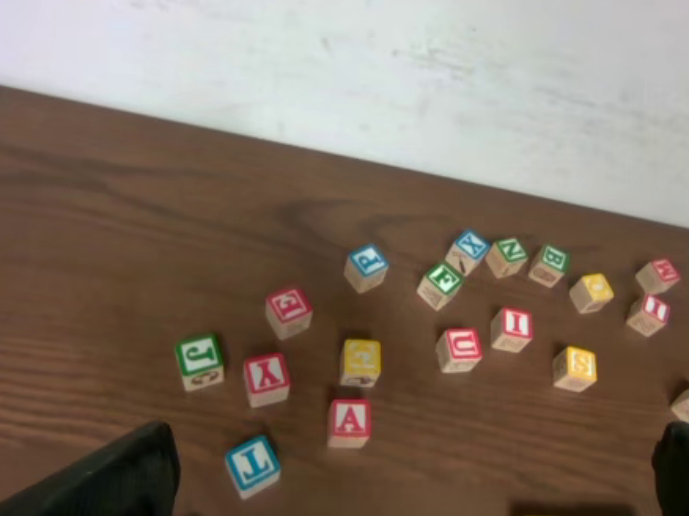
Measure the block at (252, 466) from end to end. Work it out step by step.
Actual size: about 3.3 cm
Opposite edges: (242, 446), (263, 488)
Size in the image = sqrt((263 - 242)^2 + (488 - 446)^2) = 47 px
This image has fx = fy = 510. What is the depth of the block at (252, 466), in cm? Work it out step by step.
Distance from the camera = focal length * actual size / size in the image = 510 * 3.3 / 47 = 35.8 cm
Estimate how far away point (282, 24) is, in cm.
47.3
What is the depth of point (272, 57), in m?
0.502
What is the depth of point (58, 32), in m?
0.483
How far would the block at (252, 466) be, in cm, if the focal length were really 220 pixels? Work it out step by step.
Distance from the camera = focal length * actual size / size in the image = 220 * 3.3 / 47 = 15.4 cm
